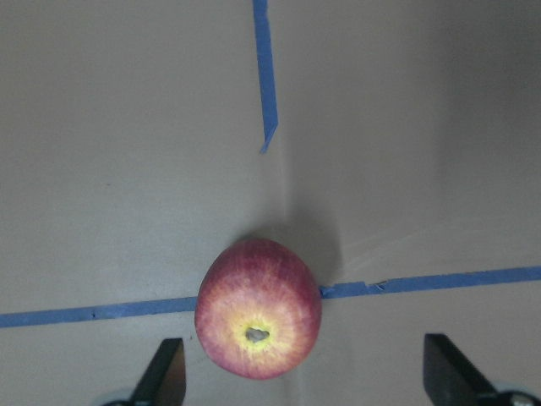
How far past the fingertips, in the pointing direction, is the apple, in millimetres? Answer: 39
Right or left: which way to slide the gripper toward the apple? Answer: left
